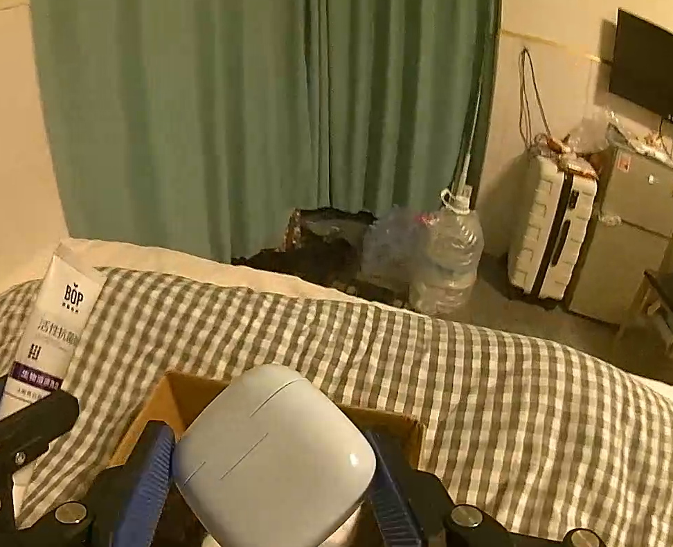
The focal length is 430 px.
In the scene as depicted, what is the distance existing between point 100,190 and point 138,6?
1.657ft

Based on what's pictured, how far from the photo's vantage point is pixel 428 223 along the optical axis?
1678 mm

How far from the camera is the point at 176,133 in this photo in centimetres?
117.6

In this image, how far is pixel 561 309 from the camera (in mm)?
1838

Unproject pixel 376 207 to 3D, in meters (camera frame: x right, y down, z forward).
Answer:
(0.219, -0.357, 2.302)

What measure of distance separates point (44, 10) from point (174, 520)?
0.934 m

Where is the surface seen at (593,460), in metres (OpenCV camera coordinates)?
(0.247, 0.161, 0.320)

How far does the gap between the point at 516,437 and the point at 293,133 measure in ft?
6.147

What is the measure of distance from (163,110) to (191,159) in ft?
0.725

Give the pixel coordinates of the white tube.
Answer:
(53,341)

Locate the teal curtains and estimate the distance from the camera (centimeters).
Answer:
[256,50], 145.4 centimeters

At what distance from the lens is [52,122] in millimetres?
719

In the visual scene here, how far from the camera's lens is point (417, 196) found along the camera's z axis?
219.0 cm

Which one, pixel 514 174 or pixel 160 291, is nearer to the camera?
pixel 160 291

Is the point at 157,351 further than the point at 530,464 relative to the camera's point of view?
Yes

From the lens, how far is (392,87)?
6.399 ft

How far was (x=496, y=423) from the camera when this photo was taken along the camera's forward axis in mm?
373

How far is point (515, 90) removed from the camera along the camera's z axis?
1.803 meters

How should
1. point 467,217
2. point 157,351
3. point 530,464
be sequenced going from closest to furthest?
1. point 530,464
2. point 157,351
3. point 467,217
